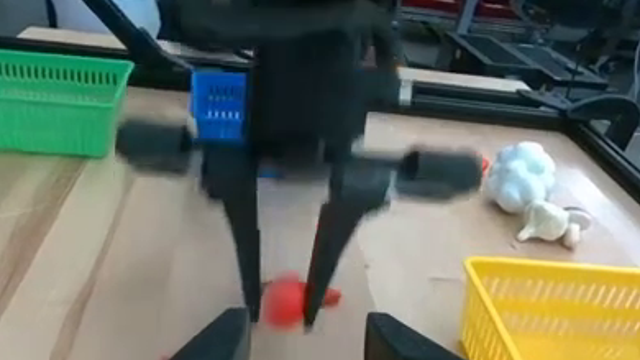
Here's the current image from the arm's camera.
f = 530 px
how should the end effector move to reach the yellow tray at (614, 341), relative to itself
right: 0.220 metres, down: 0.127 metres, forward: 0.205 metres
